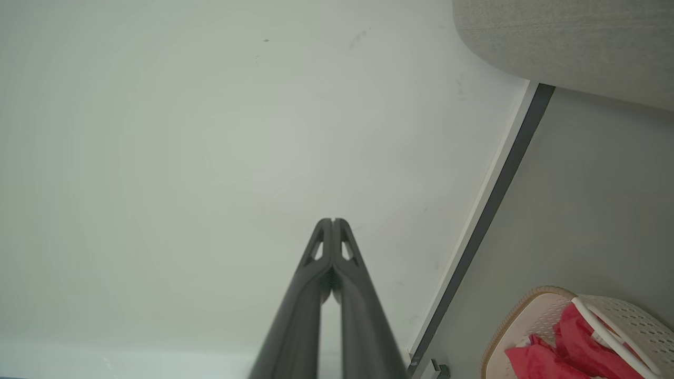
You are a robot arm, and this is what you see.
What is the depth value of the surface at (389, 156)? Measure in centimetres.

59.1 centimetres, roughly.

distance from camera to the surface at (534, 266)? Measure in centimetres.

56.3 centimetres or so.

quick check: the surface at (264, 16) or the surface at (422, 108) closer to cam?

Looks like the surface at (264, 16).

Tell me if the surface at (389, 218) is farther away than the surface at (129, 307).

no

Depth estimate for the surface at (83, 18), please. Measure in centimetres.

41.4 centimetres.

Next, the distance between the surface at (534, 266) and the surface at (83, 18). Measure in centimetres.

Best guess: 100.4 centimetres.

